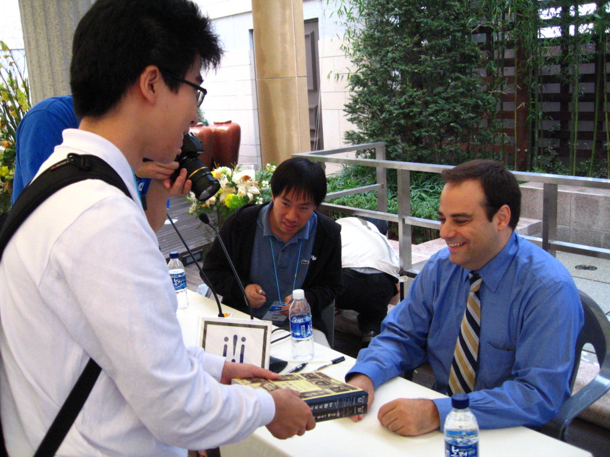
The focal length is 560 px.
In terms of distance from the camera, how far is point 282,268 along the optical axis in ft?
7.30

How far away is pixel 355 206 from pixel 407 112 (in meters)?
1.13

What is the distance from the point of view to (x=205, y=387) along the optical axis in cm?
79

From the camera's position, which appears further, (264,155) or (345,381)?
(264,155)

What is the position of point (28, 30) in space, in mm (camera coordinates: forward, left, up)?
(3600, 1771, 1271)

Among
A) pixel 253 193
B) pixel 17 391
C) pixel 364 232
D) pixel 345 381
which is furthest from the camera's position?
pixel 364 232

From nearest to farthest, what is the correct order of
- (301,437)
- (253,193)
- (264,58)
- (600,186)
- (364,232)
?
(301,437)
(600,186)
(253,193)
(364,232)
(264,58)

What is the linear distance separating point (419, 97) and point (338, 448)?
204 inches

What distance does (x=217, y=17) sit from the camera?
8.77 m

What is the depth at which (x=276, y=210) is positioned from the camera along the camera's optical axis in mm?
2170

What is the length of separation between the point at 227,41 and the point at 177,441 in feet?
28.8

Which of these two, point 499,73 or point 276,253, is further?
point 499,73

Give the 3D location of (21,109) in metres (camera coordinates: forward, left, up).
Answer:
(3.20, 1.62, 0.68)

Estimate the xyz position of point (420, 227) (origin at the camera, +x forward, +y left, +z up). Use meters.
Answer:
(5.30, -1.09, 0.01)

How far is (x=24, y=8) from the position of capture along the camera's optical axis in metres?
3.60

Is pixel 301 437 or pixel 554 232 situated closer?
pixel 301 437

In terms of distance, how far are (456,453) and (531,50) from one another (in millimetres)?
5078

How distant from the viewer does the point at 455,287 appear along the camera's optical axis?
1611 millimetres

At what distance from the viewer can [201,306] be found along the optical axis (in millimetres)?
2127

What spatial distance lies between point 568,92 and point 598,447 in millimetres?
4284

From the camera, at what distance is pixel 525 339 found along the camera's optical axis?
1405 millimetres

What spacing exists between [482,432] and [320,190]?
3.72 feet

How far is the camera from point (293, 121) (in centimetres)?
534
